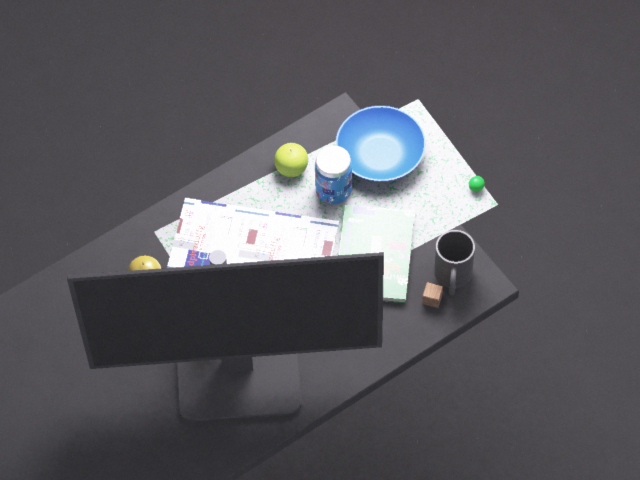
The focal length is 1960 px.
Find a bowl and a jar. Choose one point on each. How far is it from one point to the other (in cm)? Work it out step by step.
Bowl: pixel (382, 142), depth ≈ 378.3 cm
Jar: pixel (333, 175), depth ≈ 362.9 cm
Offset across the image ≈ 11.8 cm
Depth offset = 378.3 - 362.9 = 15.4 cm
Distance = √(offset across the image² + depth offset²) = √(11.8² + 15.4²) = 19.4 cm
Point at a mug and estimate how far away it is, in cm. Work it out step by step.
Pixel: (454, 259)
Edges: (450, 294), (457, 230)
Span in pixels = √((457 - 450)² + (294 - 230)²) = 64 px
Real span ≈ 12.0 cm
Depth = focal length · real span / span in pixels = 1960 · 12.0 / 64 = 367.5 cm
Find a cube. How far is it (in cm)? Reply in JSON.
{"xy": [432, 295], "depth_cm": 357.7}
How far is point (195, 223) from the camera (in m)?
3.700
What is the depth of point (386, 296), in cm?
359.4
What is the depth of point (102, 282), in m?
3.198
